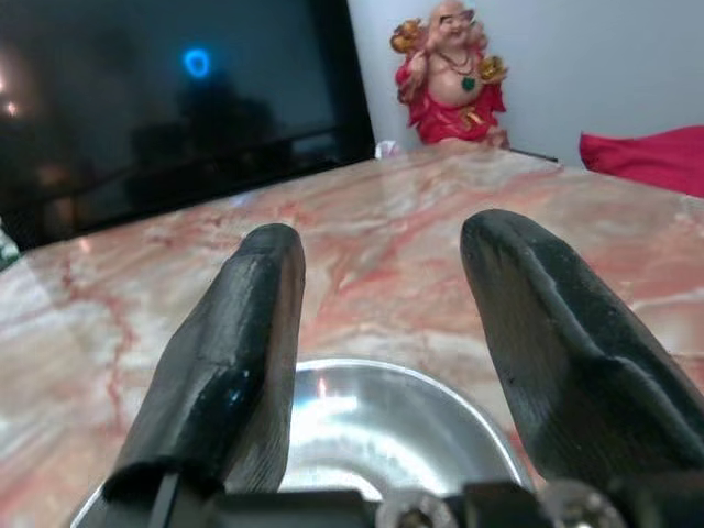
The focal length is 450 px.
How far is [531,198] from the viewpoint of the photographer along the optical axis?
498 millimetres

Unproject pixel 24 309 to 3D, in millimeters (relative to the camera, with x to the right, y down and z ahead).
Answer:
(-397, 59, 532)

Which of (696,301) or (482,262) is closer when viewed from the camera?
(482,262)

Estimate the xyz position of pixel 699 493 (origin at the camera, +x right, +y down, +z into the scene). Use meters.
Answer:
(0.042, 0.028, 0.054)

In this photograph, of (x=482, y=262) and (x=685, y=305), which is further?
(x=685, y=305)

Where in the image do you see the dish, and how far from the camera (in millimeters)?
[374,436], 220 millimeters

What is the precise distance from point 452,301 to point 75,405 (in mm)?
287

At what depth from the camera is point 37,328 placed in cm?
46.7

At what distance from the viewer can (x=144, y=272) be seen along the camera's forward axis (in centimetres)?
55.7

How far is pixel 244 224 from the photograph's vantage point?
0.653 metres

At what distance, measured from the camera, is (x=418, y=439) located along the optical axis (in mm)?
205

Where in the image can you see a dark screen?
(164, 98)

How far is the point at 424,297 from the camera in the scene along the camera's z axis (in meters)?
0.352

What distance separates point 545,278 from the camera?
0.068 m

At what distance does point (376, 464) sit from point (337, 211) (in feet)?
1.432

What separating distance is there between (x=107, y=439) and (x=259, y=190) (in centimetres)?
61.2

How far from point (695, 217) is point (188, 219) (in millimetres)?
701

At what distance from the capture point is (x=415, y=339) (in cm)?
30.3

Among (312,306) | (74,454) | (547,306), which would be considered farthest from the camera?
(312,306)
